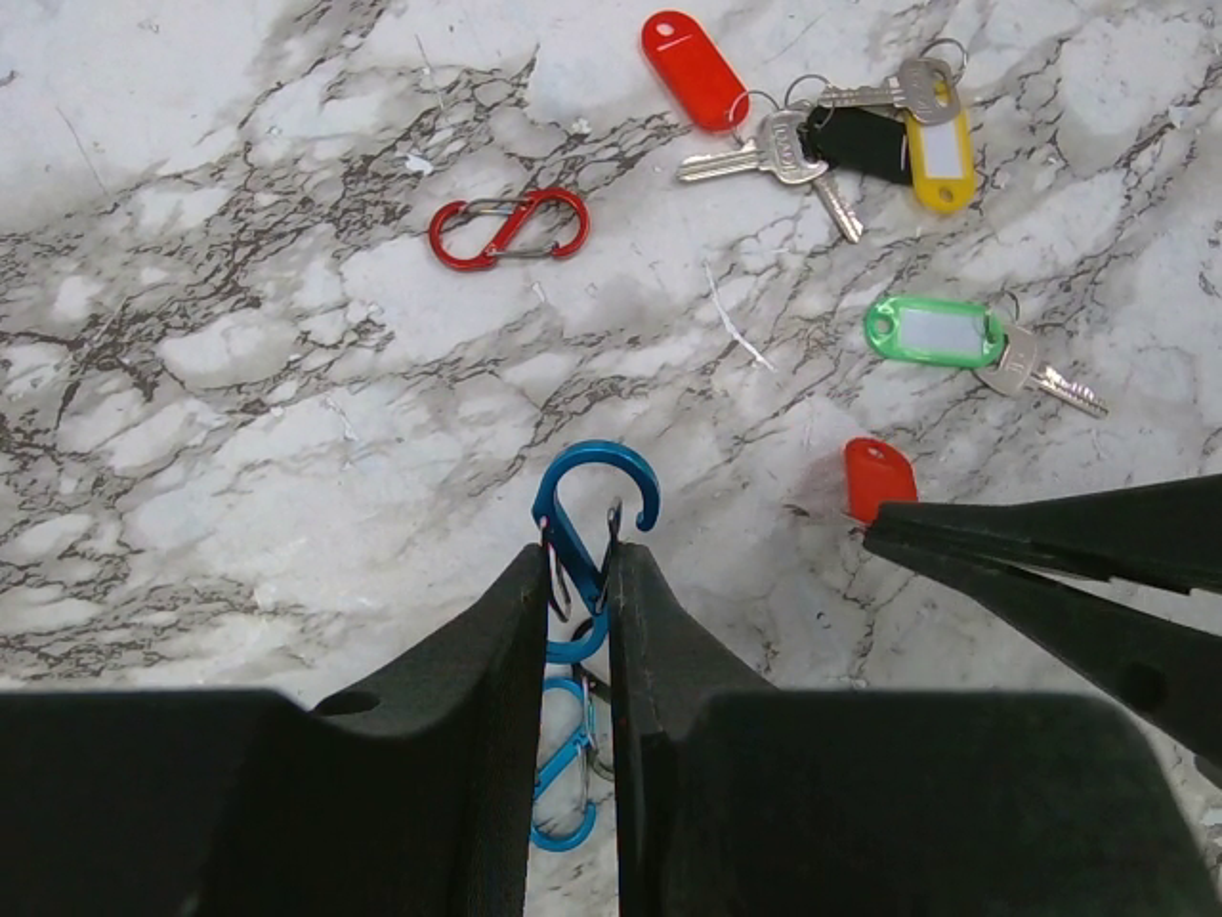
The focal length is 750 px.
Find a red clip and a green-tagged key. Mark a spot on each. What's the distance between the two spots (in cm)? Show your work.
Red clip: pixel (516, 209), depth ≈ 23.8 cm
Green-tagged key: pixel (940, 333), depth ≈ 25.6 cm
Offset in the image plane ≈ 14.8 cm
Depth offset = 25.6 - 23.8 = 1.8 cm
Total distance = √(offset in the image plane² + depth offset²) = √(14.8² + 1.8²) = 14.9 cm
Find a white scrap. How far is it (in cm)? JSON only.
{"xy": [715, 295], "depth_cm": 25.0}
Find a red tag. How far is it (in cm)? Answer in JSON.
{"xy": [680, 52], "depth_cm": 25.3}
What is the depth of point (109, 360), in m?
0.23
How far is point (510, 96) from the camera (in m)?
0.25
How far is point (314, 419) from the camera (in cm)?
23.1
